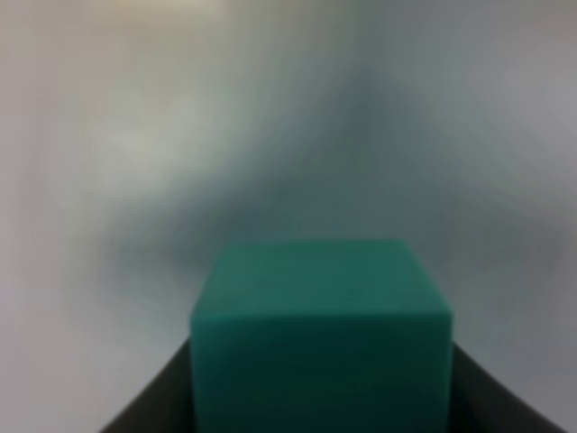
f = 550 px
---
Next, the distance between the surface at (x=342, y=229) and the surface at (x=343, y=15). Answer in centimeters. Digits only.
6.5
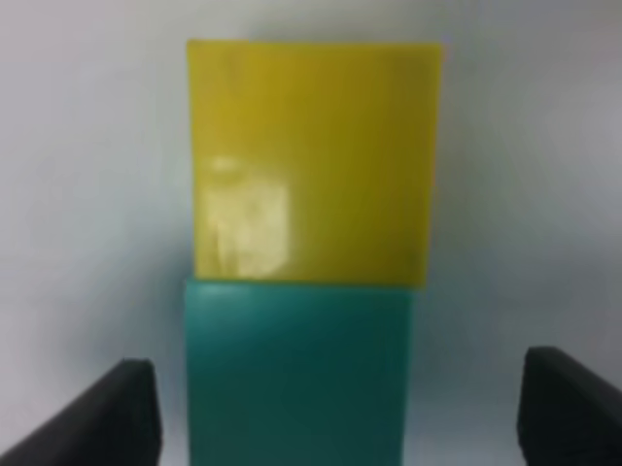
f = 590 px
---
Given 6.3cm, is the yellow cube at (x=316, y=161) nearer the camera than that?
no
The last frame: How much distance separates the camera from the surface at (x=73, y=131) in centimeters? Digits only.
14.3
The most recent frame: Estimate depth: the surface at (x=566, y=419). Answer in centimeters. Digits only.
10.0
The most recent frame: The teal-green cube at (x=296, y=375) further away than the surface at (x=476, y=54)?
no
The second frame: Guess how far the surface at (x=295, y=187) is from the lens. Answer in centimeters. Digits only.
10.5
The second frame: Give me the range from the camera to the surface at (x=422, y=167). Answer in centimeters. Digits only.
10.2
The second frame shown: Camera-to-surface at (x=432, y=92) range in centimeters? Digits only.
10.0
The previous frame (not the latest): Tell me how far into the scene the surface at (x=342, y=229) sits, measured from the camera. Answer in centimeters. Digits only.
17.7
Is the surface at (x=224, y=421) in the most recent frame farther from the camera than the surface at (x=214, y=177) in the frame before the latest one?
no
